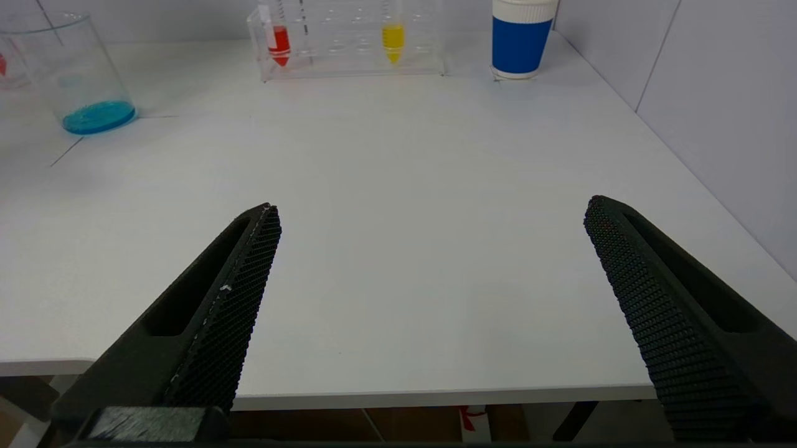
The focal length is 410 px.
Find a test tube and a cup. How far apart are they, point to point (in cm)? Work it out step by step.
Test tube: at (396, 19), depth: about 50.2 cm
Cup: at (518, 63), depth: about 48.2 cm
Difference in the image plane: about 15.9 cm
Depth difference = 50.2 - 48.2 = 2.0 cm
Distance = sqrt(difference in the image plane^2 + depth difference^2) = sqrt(15.9^2 + 2.0^2) = 16.0 cm
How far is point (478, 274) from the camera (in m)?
0.271
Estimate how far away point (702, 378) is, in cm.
7.4
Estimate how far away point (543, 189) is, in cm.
33.7
